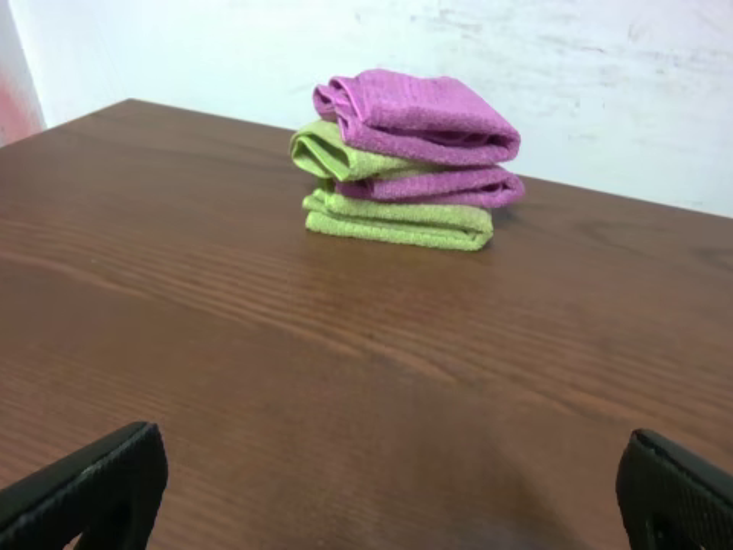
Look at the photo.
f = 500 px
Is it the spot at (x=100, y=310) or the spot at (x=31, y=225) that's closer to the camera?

The spot at (x=100, y=310) is in front.

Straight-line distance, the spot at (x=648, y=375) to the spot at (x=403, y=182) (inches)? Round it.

approx 9 in

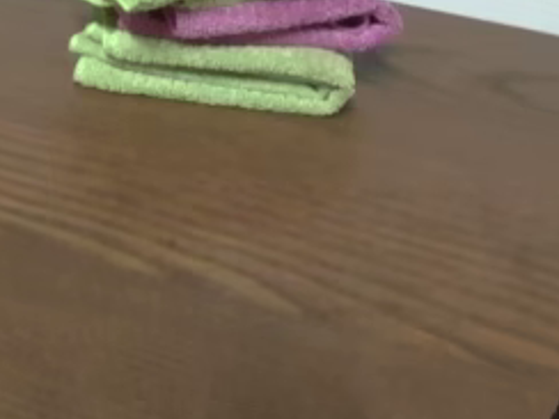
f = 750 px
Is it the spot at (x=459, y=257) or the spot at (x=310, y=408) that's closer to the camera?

The spot at (x=310, y=408) is in front.

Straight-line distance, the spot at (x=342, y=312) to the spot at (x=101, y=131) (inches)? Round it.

approx 7 in

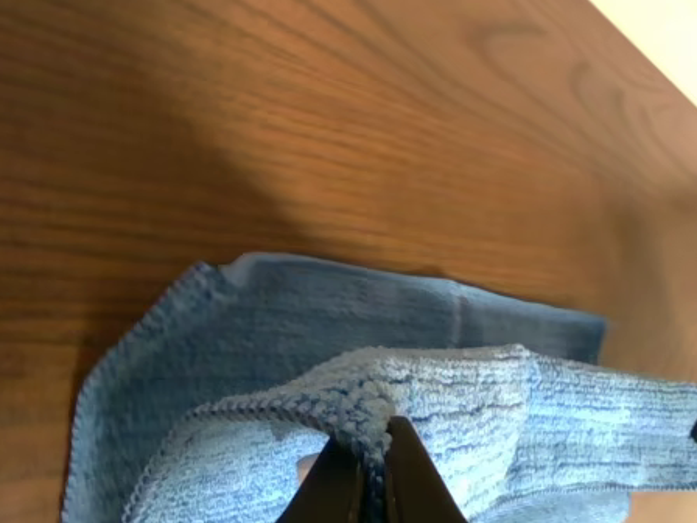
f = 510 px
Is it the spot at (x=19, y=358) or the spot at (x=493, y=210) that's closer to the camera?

The spot at (x=19, y=358) is in front.

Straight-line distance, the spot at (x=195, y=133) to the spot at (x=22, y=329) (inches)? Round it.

approx 3 in

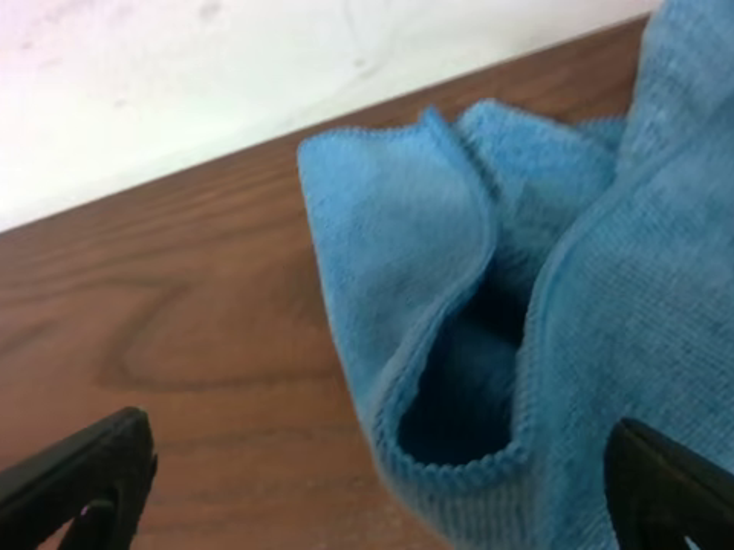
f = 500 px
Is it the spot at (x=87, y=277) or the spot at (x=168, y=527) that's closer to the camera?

The spot at (x=168, y=527) is in front.

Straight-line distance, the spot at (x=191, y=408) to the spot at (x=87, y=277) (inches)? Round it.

approx 4 in

